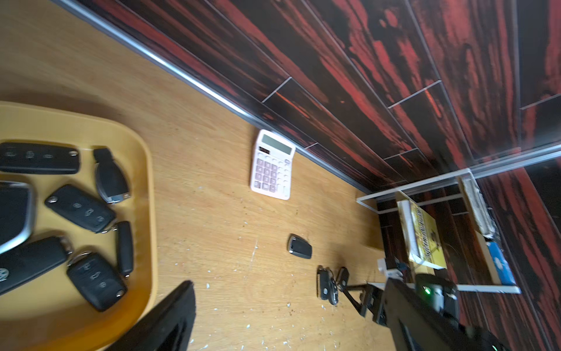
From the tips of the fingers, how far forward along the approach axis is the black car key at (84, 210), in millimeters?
145 millimeters.

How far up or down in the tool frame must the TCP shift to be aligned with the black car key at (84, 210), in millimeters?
60 millimeters down.

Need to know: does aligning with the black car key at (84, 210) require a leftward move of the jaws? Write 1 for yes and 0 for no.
1

